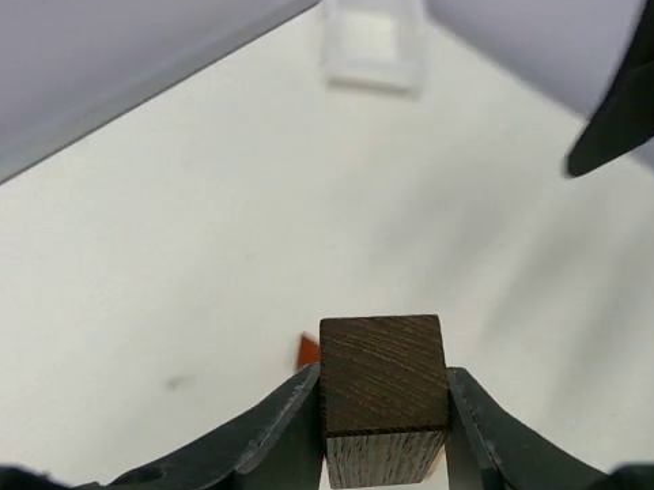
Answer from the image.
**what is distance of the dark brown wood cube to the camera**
Its depth is about 12.3 centimetres.

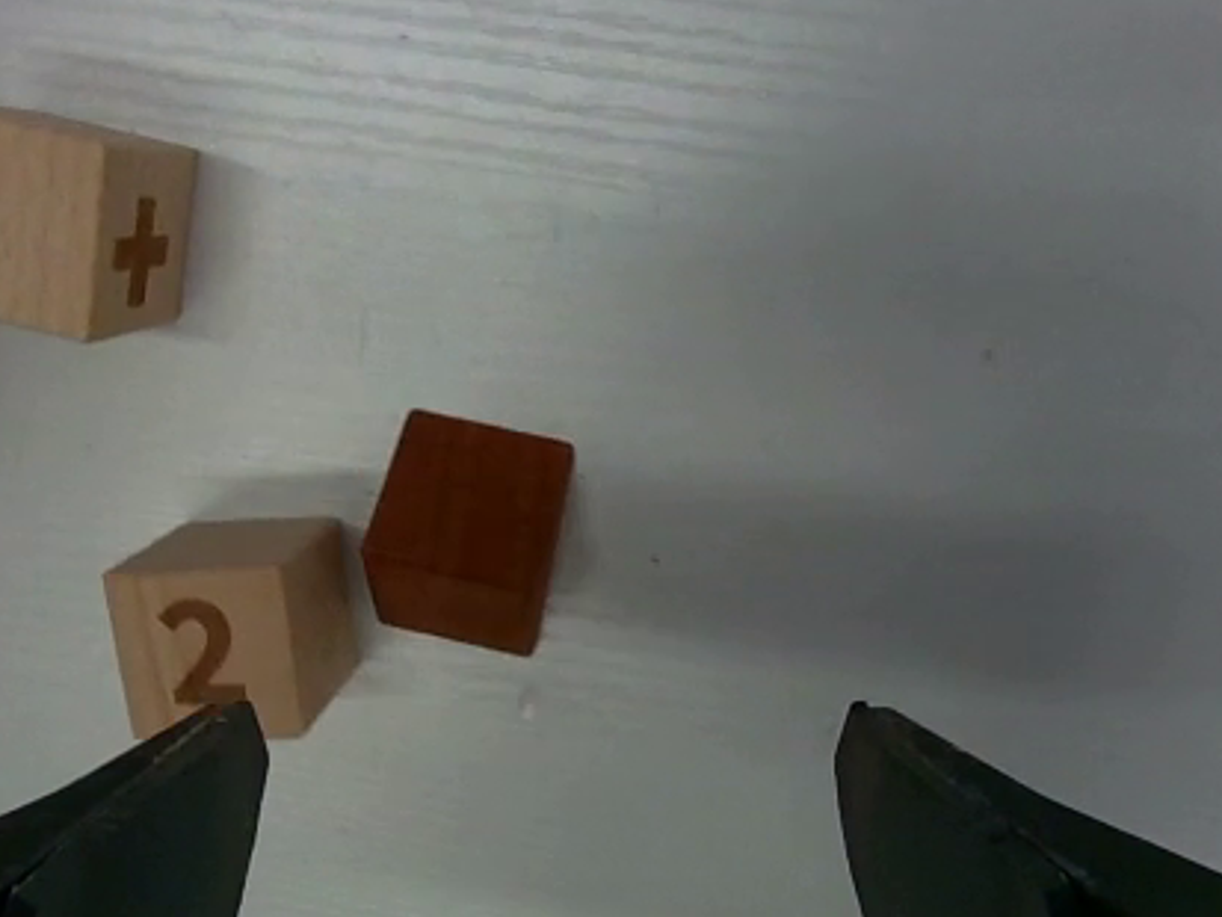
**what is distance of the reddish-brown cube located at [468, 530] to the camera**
Its depth is about 19.0 centimetres.

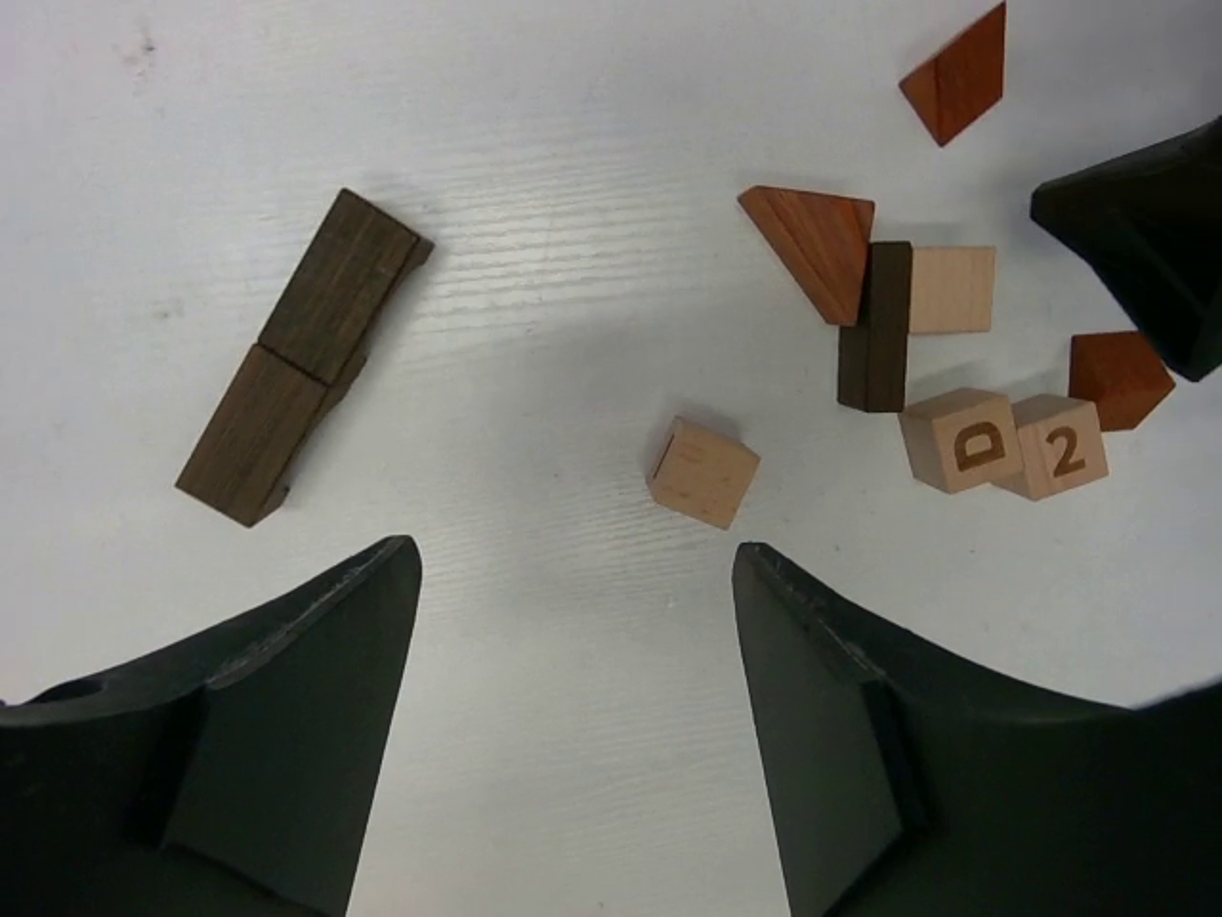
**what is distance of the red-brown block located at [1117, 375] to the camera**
Its depth is about 28.0 centimetres.

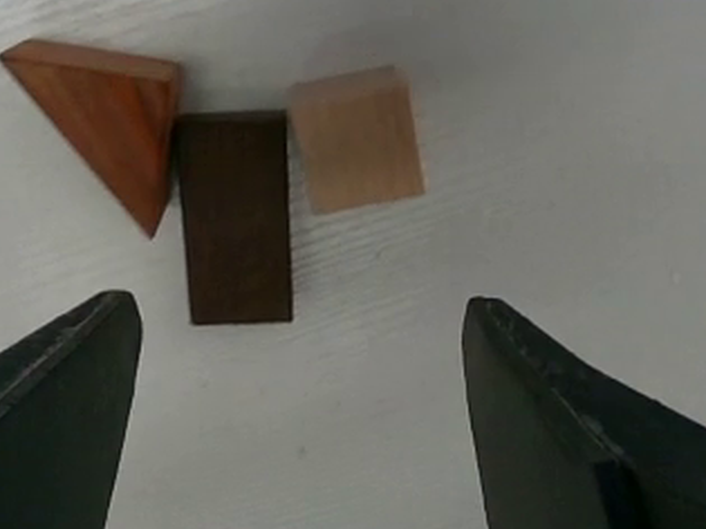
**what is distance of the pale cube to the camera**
Its depth is about 21.8 centimetres.

